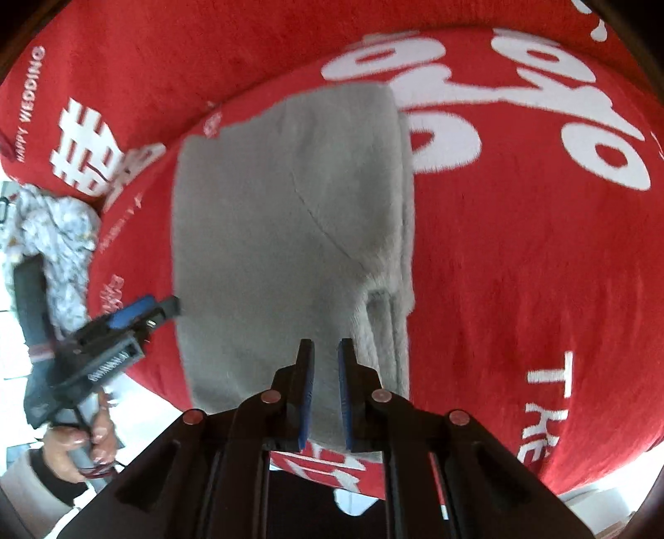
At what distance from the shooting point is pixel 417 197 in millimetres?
168

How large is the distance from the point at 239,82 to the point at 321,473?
49.5 cm

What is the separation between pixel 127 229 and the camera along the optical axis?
16.15 inches

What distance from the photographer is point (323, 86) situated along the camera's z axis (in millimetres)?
220

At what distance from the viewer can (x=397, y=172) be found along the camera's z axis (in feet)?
0.46

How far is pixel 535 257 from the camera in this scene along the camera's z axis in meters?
0.13

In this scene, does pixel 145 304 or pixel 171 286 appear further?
pixel 171 286

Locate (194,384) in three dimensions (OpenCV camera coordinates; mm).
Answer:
(-128, 99, 211)

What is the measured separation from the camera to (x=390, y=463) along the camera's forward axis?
0.05 metres

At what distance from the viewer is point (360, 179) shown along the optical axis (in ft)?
0.47

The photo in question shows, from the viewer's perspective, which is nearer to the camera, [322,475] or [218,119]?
[322,475]

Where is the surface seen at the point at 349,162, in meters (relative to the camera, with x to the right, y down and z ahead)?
(0.015, -0.075, 0.148)

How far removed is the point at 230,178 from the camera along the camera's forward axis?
0.19 meters

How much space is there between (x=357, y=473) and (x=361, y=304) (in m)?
0.18

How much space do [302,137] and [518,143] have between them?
0.557ft

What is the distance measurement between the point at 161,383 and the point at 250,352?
1.162ft
